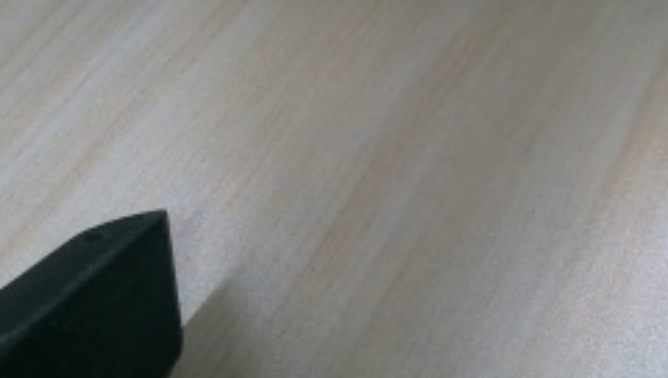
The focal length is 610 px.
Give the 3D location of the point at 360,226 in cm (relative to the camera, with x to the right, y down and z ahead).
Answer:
(0.5, 0.7, 10.9)

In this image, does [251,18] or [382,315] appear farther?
[251,18]

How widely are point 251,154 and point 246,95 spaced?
0.014 metres

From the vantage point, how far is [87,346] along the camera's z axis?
68mm

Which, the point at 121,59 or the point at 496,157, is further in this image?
the point at 121,59

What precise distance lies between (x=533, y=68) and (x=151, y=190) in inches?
3.08

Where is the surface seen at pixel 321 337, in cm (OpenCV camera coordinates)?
(-0.2, 2.5, 10.1)

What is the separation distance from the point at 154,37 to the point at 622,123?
98mm

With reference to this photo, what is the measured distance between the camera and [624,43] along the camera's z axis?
0.395 feet

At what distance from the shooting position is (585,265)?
0.100 meters

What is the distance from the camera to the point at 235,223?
0.368 feet

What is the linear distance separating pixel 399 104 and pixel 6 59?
8.3cm

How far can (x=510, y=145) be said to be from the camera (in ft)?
0.369

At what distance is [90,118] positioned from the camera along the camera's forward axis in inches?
4.98

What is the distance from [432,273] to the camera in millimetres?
103

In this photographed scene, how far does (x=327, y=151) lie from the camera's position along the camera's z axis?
117mm

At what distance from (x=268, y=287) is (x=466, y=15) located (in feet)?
0.233

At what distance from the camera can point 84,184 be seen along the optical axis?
11.9 cm

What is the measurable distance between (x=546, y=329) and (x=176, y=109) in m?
0.082

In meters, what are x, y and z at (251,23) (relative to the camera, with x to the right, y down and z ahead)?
(-0.017, -0.035, 0.133)

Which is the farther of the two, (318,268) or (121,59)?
(121,59)
